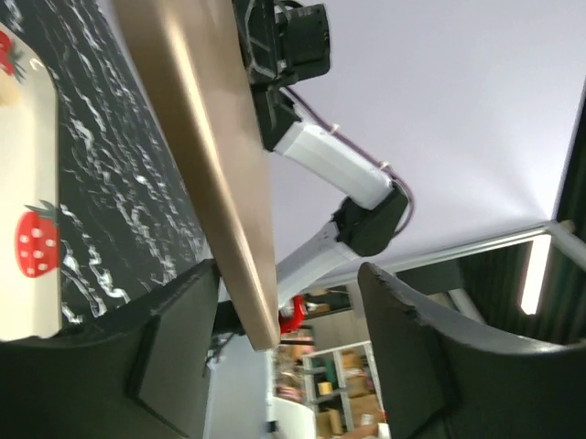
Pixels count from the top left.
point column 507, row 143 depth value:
87.9 cm.
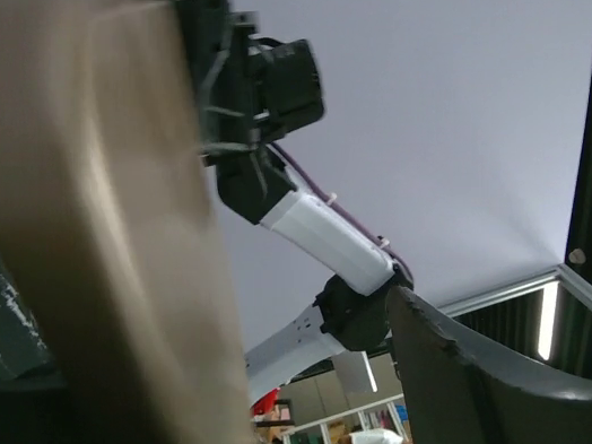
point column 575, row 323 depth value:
304.1 cm.
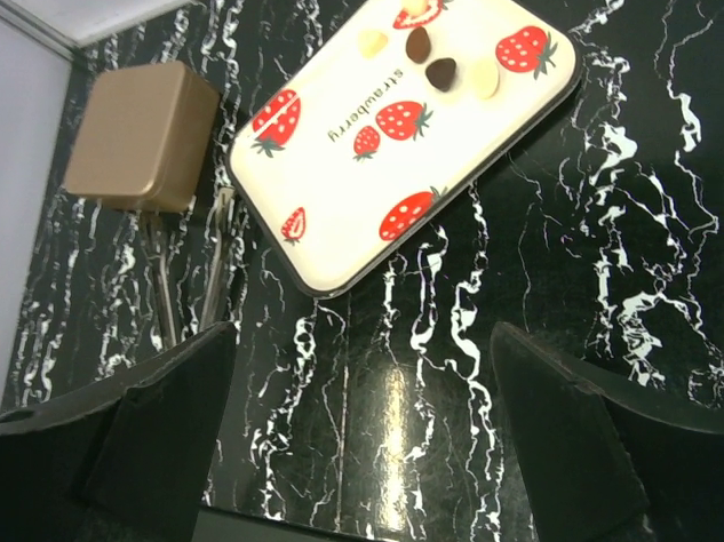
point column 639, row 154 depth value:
37.5 cm.
